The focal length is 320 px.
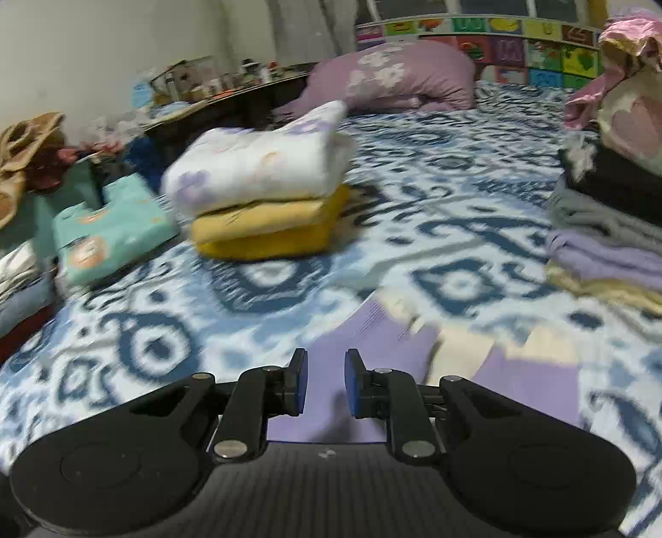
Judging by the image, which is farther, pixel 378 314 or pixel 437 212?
pixel 437 212

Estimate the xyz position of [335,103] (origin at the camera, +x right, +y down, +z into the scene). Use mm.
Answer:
(6, -221, 389)

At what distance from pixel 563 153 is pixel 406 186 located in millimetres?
263

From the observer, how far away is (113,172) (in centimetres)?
102.4

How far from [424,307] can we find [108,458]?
0.26 meters

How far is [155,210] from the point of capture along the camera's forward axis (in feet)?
1.53

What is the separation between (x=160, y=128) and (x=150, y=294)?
115.8 centimetres

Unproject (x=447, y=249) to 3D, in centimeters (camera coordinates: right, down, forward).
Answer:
(12.7, -2.1, 33.1)

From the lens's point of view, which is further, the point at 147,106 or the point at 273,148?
the point at 147,106

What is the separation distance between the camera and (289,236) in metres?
0.36

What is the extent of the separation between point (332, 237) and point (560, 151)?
0.988 ft

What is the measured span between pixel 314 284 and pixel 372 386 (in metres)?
0.24

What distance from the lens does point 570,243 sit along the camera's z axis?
22.8cm

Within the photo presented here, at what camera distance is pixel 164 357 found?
27.5cm

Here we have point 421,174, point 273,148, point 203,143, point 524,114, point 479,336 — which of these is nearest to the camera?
point 479,336

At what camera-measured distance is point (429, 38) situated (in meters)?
1.19

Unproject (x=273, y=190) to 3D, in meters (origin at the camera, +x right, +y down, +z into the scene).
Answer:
(-0.059, -0.081, 0.316)

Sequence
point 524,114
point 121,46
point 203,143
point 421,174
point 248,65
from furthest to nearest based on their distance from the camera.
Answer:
point 248,65 → point 121,46 → point 524,114 → point 421,174 → point 203,143

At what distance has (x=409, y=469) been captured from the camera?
51mm

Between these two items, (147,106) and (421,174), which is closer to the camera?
(421,174)

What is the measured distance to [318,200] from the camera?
324mm

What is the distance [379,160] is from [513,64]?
113.5 centimetres

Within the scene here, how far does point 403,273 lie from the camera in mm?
314
